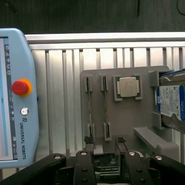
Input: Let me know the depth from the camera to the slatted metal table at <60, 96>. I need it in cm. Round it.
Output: Approximately 36 centimetres
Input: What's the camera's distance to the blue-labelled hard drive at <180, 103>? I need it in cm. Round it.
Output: Approximately 24 centimetres
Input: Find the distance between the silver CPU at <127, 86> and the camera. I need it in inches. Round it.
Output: Approximately 13 inches
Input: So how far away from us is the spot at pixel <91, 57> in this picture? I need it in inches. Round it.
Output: Approximately 14 inches
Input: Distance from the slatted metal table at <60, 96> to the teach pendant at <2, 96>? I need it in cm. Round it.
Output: Approximately 12 centimetres
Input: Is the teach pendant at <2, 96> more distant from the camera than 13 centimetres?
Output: Yep
